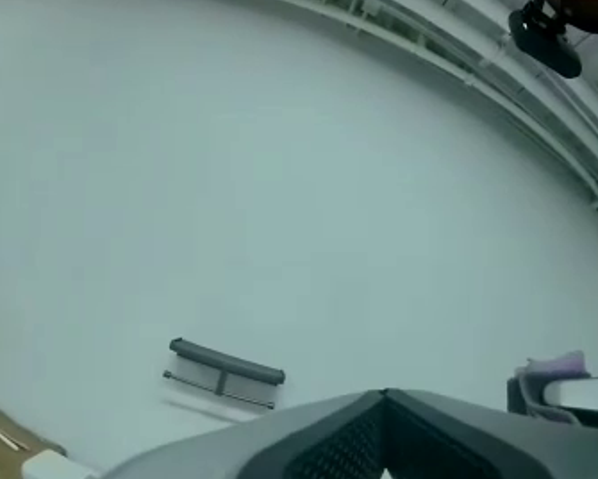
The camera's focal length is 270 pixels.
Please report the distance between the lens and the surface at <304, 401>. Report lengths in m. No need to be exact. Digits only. 0.71
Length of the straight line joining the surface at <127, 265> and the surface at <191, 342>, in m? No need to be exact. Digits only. 0.30
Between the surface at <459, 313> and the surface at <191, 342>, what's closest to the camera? surface at <191, 342>
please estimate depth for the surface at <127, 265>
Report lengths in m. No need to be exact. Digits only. 0.76
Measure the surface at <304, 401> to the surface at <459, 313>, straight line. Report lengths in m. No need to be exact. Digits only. 0.63
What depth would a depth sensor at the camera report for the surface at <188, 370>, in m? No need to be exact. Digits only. 0.70
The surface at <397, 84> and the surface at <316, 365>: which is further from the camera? surface at <397, 84>
